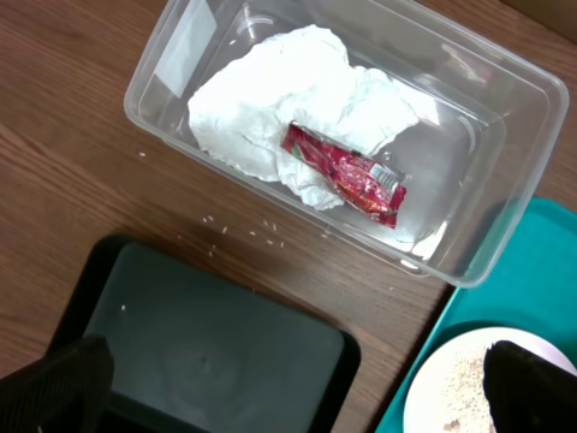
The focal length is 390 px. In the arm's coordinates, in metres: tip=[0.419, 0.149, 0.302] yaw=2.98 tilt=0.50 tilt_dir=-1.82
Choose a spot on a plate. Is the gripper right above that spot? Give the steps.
Plate: at (423, 397)
Spot straight below the gripper: (287, 264)
Offset right in the image ≈ 0.139 m
Offset up in the image ≈ -0.131 m
Image right, in the arm's axes = (cos(yaw), sin(yaw)) = (cos(2.98), sin(2.98)) = (-0.987, 0.161)
Image up, in the arm's axes = (-sin(yaw), cos(yaw)) = (-0.161, -0.987)
Move = offset right × image right + offset up × image up = 0.139 × (-0.987, 0.161) + (-0.131) × (-0.161, -0.987) = (-0.116, 0.152) m
Target = tip + move = (0.419, 0.149) + (-0.116, 0.152) = (0.303, 0.301) m
Distance to move = √((-0.116)² + 0.152²) = 0.191 m
Lined up (within 0.02 m)? 0.191 ≥ 0.02, so no
